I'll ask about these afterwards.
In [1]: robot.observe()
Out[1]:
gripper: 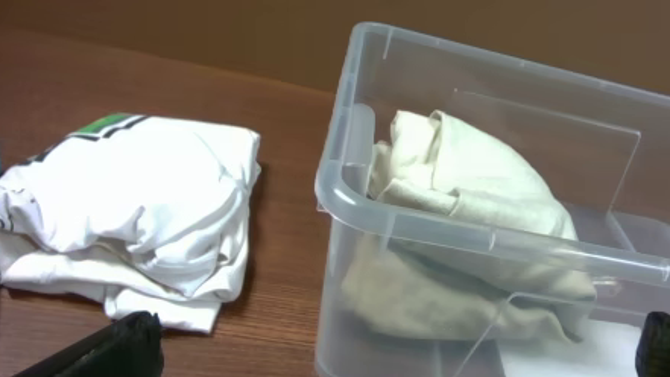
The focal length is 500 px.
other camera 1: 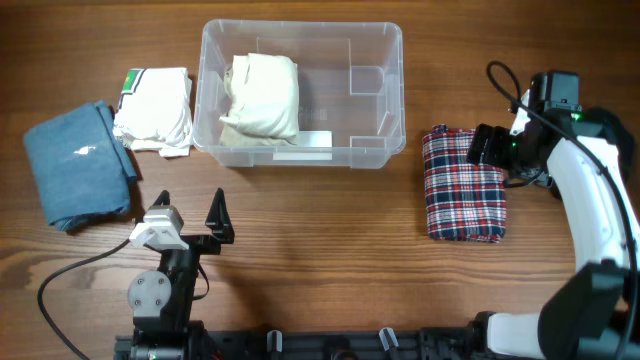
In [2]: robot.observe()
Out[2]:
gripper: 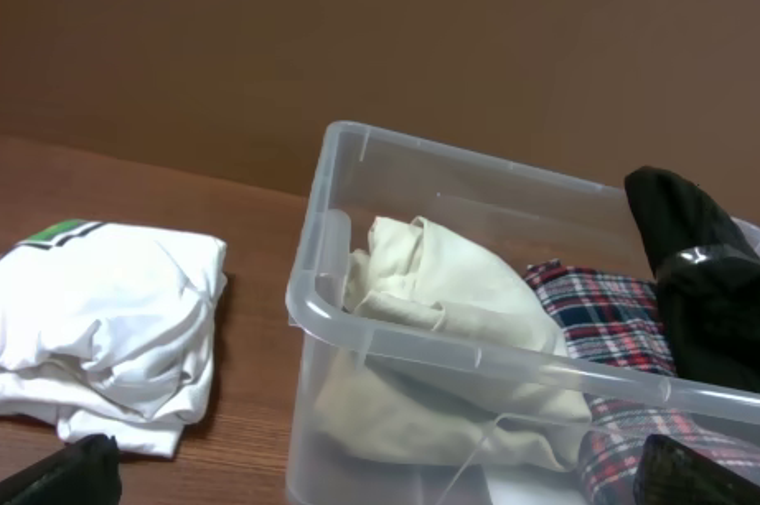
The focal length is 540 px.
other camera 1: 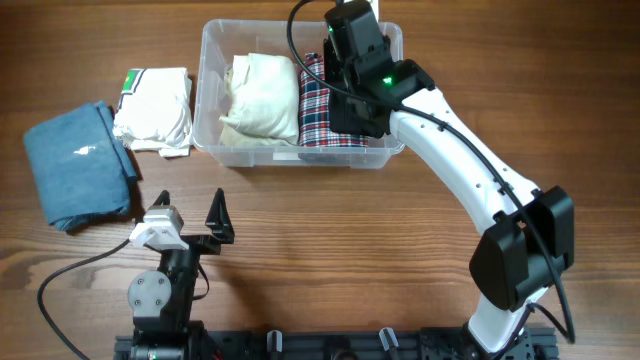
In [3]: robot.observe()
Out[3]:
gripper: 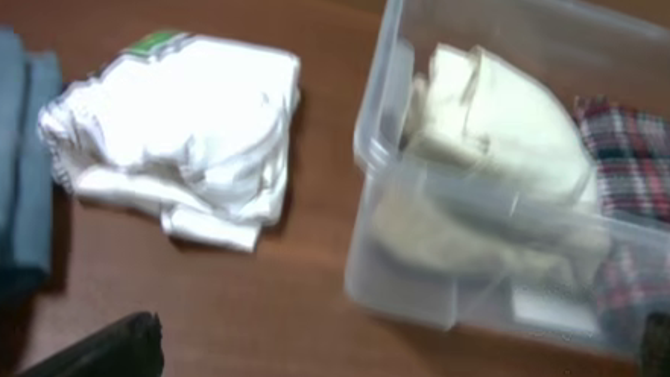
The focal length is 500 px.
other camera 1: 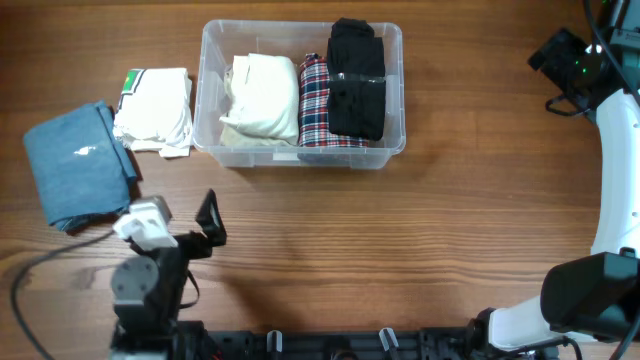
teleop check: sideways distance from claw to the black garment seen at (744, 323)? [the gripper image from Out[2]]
Right by 8.8 in.
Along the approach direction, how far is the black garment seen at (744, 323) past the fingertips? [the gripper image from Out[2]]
8.3 in.
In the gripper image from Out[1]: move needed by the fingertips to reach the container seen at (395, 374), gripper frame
Left by 0.2 in, down by 5.8 in and forward by 4.6 in.
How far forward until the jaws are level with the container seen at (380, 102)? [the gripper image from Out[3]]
6.1 in.
